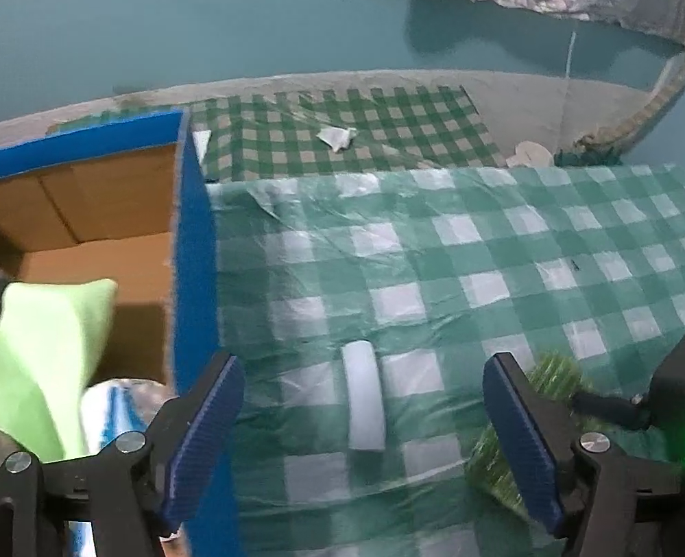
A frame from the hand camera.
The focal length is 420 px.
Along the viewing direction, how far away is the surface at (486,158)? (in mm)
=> 864 millimeters
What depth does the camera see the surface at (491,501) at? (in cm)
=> 21.9 centimeters
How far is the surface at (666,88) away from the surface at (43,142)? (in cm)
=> 142.4 centimeters
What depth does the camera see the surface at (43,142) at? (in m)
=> 0.217 meters
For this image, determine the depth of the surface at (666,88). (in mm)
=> 881 millimeters
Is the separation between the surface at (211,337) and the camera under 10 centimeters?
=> no
